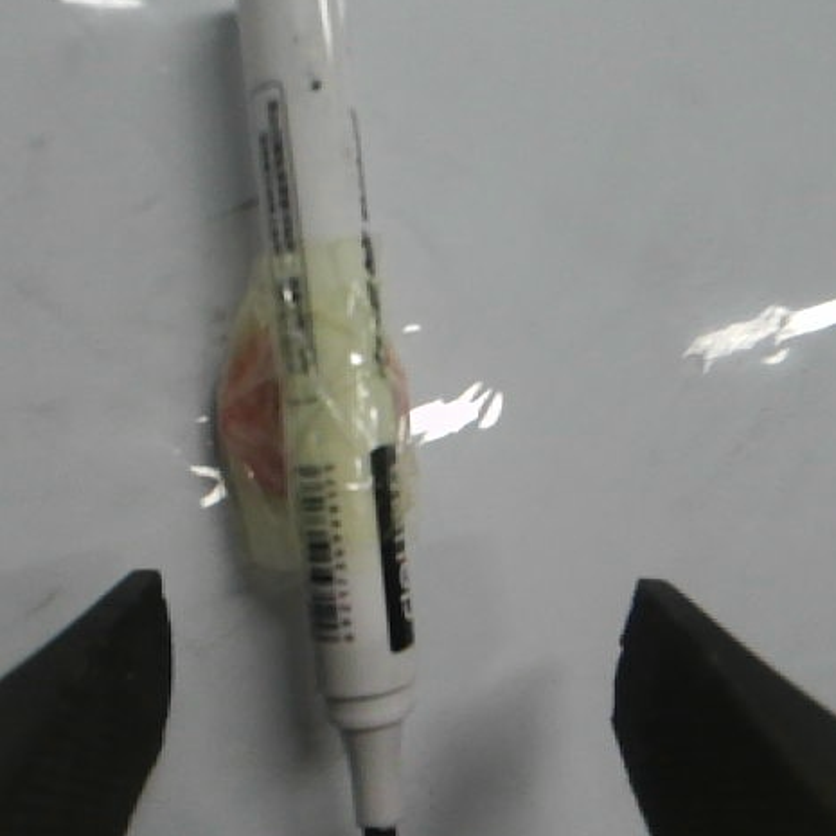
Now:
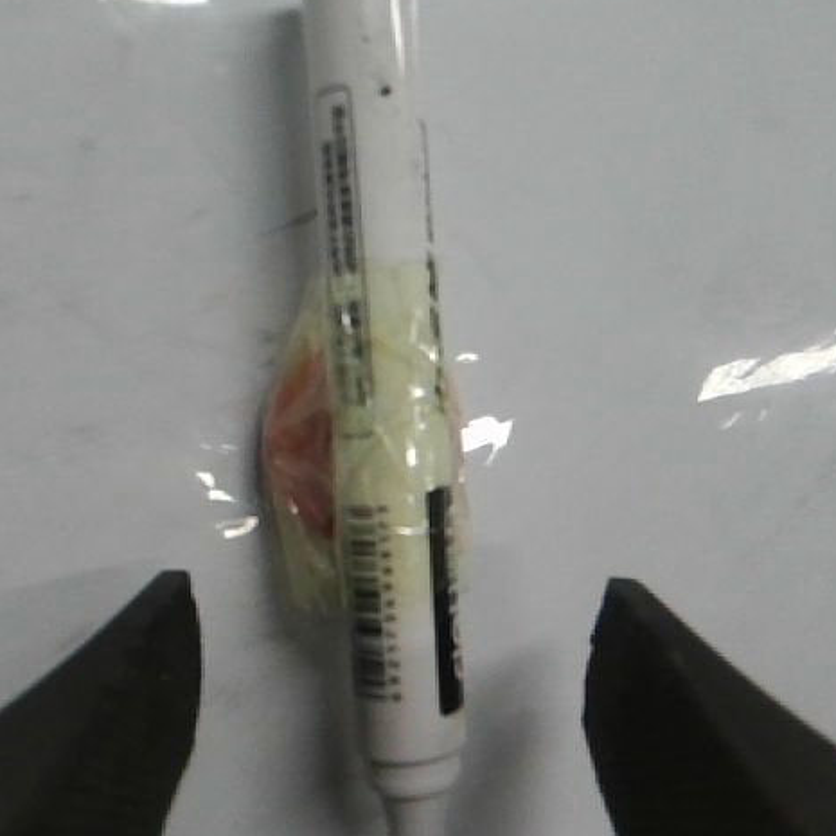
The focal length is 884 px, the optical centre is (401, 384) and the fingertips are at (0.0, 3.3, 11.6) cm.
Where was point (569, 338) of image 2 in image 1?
[511, 310]
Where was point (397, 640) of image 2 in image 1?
[347, 585]
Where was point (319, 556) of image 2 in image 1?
[274, 515]
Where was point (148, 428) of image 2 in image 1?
[106, 404]
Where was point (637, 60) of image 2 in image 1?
[567, 43]
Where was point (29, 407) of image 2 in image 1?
out of view
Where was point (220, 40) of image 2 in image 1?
[162, 41]
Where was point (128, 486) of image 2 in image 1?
[90, 459]
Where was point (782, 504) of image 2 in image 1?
[720, 453]
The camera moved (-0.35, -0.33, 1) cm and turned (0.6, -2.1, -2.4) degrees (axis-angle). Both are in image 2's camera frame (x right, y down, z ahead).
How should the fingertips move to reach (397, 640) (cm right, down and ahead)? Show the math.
Same point in image 1: (347, 585)
Lens distortion: small
Corrected for the turn = (347, 585) rotated by (-0.6, 2.1, 2.4) degrees = (371, 593)
Parallax in y = 593 - 640 = -47 px
Pixels from centre = 593 - 384 = 209 px
Depth = (focal length · move down - pixels from centre · move ahead) / parallax = (884 · (-0.33) - 209 · 1) / (-47) = (-291.72 - 209) / (-47) = -500.72 / (-47) = 10.7 cm
Right of the camera = (x - centre x) · depth / focal length = (397 - 401) · 10.7 / 884 = 0.0 cm
Down from the camera = (y - centre y) · depth / focal length = (640 - 384) · 10.7 / 884 = 3.1 cm
From the fingertips = (right, down, depth) - fingertips = (0.0, 3.1, 10.7) - (0.0, 3.3, 11.6) = (0.0, -0.2, -0.9) cm
If I closed now, would that point be between the fingertips? yes
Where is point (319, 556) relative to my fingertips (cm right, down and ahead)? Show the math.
Same point in image 1: (274, 515)
Lens distortion: small
Corrected for the turn = (274, 515) rotated by (-0.6, 2.1, 2.4) degrees = (301, 519)
Parallax in y = 519 - 556 = -37 px
Pixels from centre = 519 - 384 = 135 px
Depth = (focal length · move down - pixels from centre · move ahead) / parallax = (884 · (-0.33) - 135 · 1) / (-37) = (-291.72 - 135) / (-37) = -426.72 / (-37) = 11.5 cm
Right of the camera = (x - centre x) · depth / focal length = (319 - 401) · 11.5 / 884 = -1.1 cm
Down from the camera = (y - centre y) · depth / focal length = (556 - 384) · 11.5 / 884 = 2.2 cm
From the fingertips = (right, down, depth) - fingertips = (-1.1, 2.2, 11.5) - (0.0, 3.3, 11.6) = (-1.1, -1.1, -0.1) cm
If I closed now, would that point be between the fingertips? maybe
